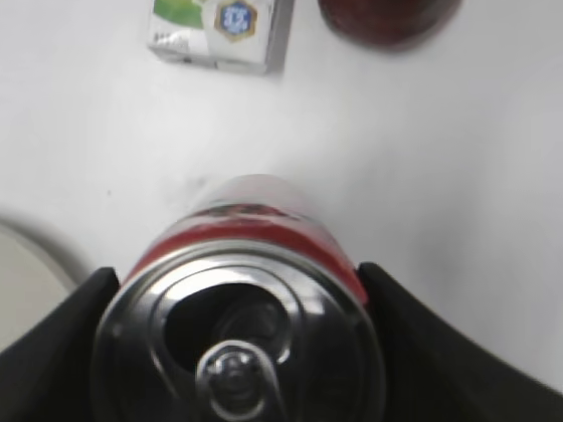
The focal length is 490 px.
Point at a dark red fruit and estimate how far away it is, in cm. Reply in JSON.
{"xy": [385, 13], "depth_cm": 23.2}
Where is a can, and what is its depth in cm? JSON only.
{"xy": [237, 352], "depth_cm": 8.8}
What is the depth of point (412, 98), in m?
0.29
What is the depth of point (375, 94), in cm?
28.8
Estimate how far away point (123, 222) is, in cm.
31.1
